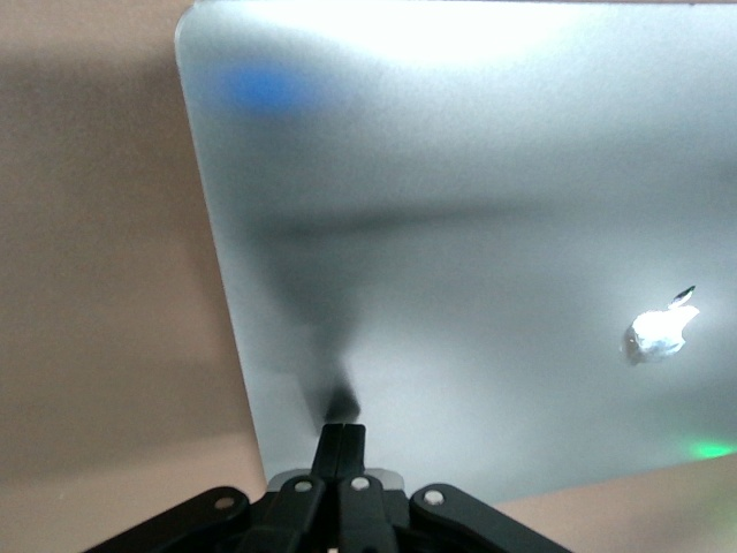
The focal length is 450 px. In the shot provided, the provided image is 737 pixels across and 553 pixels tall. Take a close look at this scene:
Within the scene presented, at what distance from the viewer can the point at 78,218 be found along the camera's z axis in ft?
0.427

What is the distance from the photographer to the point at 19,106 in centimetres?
11.5

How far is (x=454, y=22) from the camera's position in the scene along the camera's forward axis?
4.62 inches

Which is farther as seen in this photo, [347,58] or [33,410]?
[33,410]

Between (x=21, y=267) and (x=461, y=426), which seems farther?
(x=461, y=426)

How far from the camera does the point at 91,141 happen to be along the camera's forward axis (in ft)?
0.400

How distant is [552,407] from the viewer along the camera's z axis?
196 mm

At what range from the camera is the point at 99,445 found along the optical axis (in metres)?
0.168

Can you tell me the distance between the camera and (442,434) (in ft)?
0.625

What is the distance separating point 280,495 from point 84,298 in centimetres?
8.9

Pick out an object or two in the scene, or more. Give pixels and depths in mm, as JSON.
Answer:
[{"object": "lid", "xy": [461, 232], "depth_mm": 147}]

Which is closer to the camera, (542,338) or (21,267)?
(21,267)

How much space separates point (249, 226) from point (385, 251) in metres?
0.043

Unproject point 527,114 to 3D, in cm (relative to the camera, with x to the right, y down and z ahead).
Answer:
(4.7, -5.0, 13.3)

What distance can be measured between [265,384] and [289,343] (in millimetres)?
19

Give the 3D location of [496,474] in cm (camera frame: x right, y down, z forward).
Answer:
(5.9, 9.2, 21.1)

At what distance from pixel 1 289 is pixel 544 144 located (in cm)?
17.3

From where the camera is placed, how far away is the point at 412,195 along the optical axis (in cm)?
13.8
